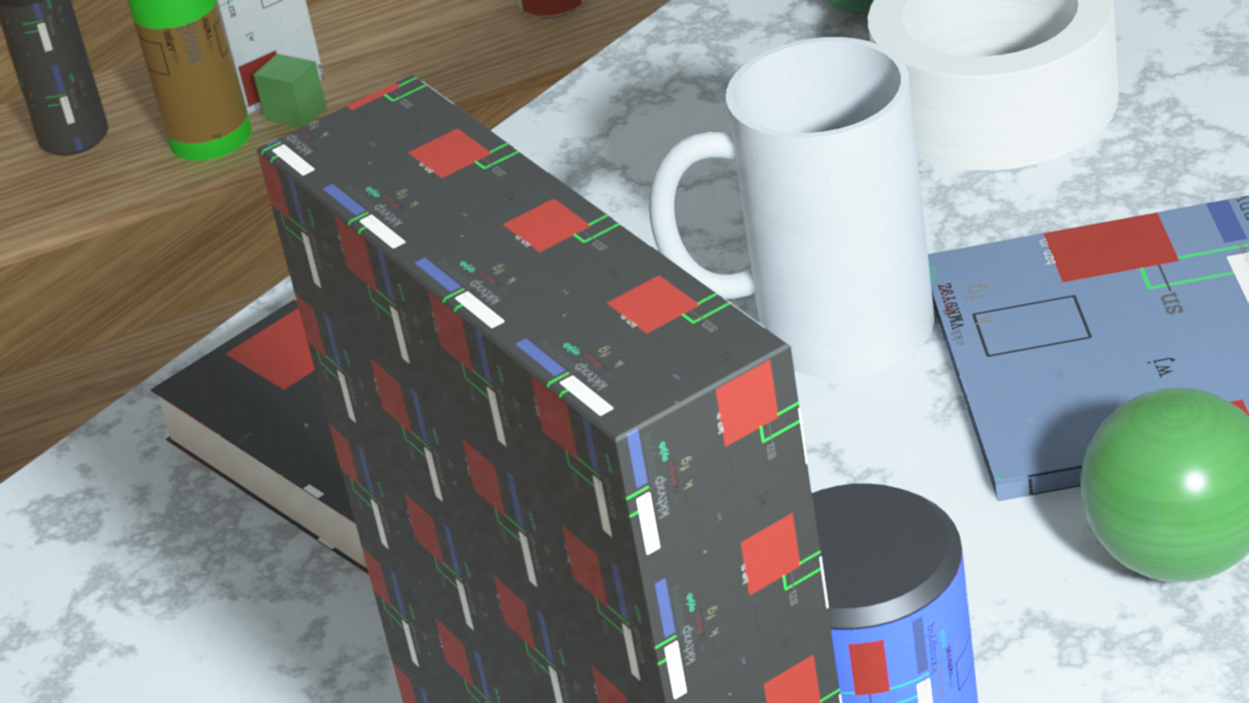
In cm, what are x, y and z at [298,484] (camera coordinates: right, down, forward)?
(-12.4, 5.1, 112.4)

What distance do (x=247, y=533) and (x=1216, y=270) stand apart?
395mm

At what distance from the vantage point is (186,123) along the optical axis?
211.6 centimetres

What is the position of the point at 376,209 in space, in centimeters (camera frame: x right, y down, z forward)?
(-7.0, -4.0, 83.1)

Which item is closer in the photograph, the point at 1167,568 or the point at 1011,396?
the point at 1167,568

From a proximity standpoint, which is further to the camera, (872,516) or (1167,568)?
(1167,568)

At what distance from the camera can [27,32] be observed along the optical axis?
6.886 ft

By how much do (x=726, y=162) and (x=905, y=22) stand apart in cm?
9.9

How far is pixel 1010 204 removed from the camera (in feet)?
4.092

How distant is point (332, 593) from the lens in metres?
1.112

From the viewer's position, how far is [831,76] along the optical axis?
1164 millimetres

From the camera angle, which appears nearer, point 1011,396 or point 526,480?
point 526,480

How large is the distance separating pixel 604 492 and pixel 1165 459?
31.6 cm

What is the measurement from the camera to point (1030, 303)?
1.175 meters

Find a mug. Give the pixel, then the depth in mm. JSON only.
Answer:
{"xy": [820, 204], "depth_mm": 1120}

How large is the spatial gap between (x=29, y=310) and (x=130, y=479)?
1308 millimetres

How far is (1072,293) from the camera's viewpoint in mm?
1176

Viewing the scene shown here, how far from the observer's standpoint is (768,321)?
3.857ft
